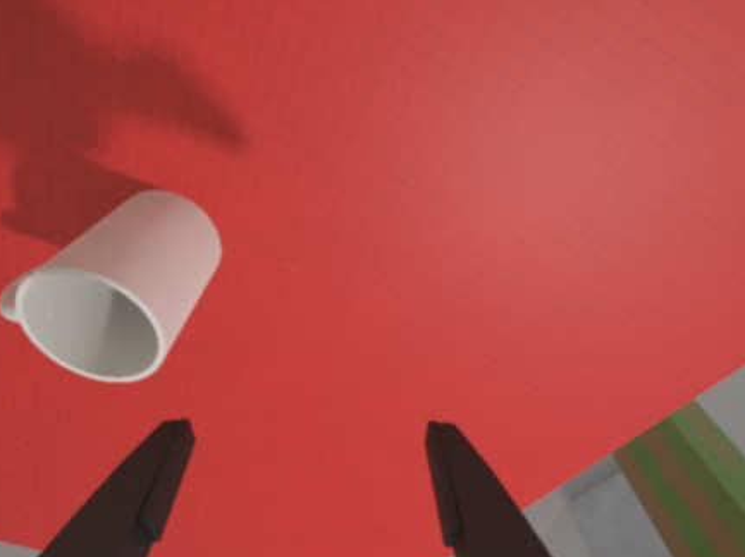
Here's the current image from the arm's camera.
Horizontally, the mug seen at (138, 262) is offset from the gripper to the left.
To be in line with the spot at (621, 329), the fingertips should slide twenty-one centimetres right.
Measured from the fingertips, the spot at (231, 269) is eighteen centimetres away.
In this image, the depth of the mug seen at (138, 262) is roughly nineteen centimetres.
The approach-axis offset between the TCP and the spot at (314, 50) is sixteen centimetres.
